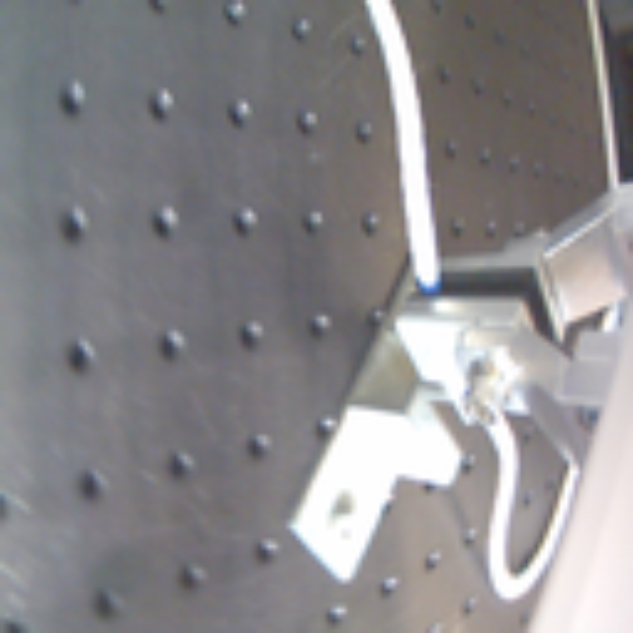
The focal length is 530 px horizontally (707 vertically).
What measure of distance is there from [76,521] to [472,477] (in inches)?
6.20

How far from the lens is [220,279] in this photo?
146 mm

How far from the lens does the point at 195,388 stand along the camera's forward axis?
140 mm

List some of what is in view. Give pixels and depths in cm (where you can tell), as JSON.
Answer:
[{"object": "clip", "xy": [373, 472], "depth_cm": 17.4}, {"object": "cable", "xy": [422, 205]}]

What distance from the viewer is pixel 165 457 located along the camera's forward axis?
13.4 centimetres

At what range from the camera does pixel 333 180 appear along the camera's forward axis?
17.1 cm

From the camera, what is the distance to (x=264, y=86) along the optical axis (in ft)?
0.510

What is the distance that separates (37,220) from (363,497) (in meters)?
0.119

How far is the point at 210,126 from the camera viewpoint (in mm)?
144

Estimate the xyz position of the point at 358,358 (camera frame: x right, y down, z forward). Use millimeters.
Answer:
(15, 10, 175)

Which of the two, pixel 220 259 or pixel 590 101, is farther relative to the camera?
pixel 590 101

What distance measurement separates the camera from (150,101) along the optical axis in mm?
134

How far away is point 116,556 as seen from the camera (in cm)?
12.5

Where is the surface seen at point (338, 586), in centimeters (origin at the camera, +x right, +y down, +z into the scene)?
(0.9, 6.7, 16.8)

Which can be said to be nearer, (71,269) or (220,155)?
(71,269)

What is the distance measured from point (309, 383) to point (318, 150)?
5.6 centimetres

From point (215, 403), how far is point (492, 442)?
13.4 cm

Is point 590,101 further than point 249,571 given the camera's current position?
Yes
